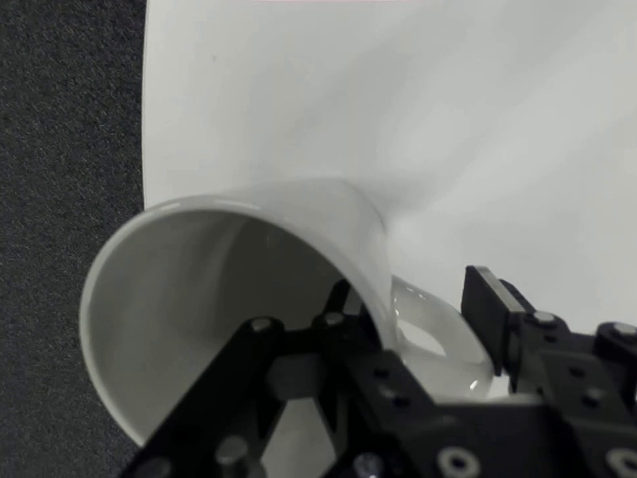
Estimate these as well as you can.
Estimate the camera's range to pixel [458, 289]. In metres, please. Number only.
0.21
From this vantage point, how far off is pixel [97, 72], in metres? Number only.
1.02
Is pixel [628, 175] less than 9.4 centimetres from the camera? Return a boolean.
False
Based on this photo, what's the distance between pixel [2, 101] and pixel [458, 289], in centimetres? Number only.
126
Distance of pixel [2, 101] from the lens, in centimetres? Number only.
111
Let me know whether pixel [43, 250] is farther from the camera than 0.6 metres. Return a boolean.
True
